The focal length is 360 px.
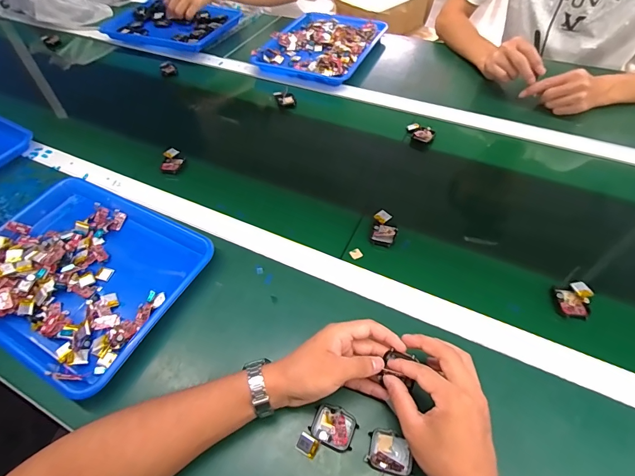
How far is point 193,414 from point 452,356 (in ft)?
0.845

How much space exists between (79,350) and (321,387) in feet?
0.998

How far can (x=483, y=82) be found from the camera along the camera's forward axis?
81.0 centimetres

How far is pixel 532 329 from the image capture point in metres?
0.482

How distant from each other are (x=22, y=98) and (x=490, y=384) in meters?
1.466

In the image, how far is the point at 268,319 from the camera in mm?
470

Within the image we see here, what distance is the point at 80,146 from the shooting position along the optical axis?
4.778ft

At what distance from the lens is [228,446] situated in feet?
1.235

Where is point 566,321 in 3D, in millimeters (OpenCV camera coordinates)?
(318, 107, 472)

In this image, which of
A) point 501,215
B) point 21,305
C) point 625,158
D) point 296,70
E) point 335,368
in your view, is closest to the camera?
point 335,368

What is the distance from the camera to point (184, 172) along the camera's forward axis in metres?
0.641

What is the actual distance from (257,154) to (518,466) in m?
1.568

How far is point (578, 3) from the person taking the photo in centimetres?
75.2

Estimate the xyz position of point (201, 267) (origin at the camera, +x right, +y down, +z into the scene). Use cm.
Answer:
(-16.0, 4.0, 48.9)

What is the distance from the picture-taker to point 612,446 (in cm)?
37.0

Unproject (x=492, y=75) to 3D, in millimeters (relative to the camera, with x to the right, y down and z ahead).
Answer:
(349, -325, 734)

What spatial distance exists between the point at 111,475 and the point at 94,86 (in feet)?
4.501

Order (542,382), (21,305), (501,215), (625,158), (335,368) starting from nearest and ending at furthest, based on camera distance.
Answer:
(335,368), (542,382), (21,305), (625,158), (501,215)

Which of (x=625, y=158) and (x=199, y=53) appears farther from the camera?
(x=199, y=53)

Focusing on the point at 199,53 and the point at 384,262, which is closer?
the point at 384,262

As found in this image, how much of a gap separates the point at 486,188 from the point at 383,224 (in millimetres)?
632

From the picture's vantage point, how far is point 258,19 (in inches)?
40.12

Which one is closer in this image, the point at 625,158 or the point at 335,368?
the point at 335,368
